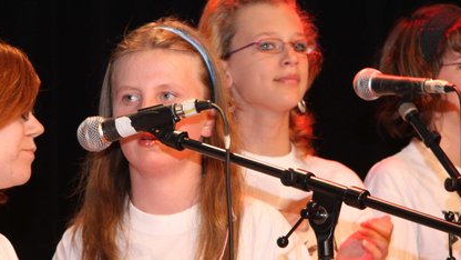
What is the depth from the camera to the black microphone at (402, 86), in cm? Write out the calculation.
Edge pixels: (356, 95), (455, 86)
Real size parallel to the image plane ~ 24.8 cm
Apparent size = sqrt((455 - 356)**2 + (95 - 86)**2) = 99 px
Focal length ~ 2110 px
Distance = focal length * real size / apparent size = 2110 * 24.8 / 99 = 528.6 cm
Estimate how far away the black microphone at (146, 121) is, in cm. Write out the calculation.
Edge pixels: (76, 130), (215, 106)
Real size parallel to the image plane ~ 29.8 cm
Apparent size = sqrt((215 - 76)**2 + (130 - 106)**2) = 141 px
Distance = focal length * real size / apparent size = 2110 * 29.8 / 141 = 445.9 cm
